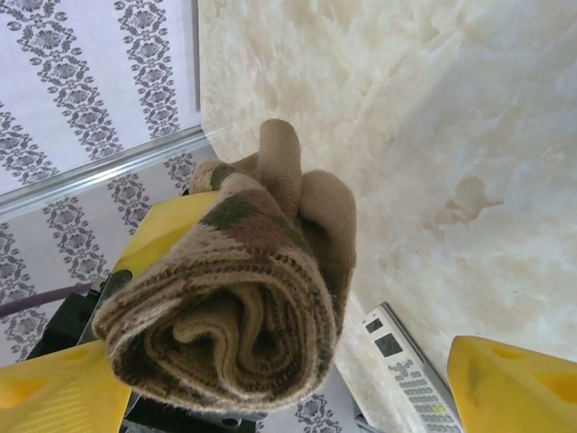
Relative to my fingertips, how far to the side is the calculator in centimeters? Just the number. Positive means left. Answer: -13.9
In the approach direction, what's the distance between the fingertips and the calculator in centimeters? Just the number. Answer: 20.4
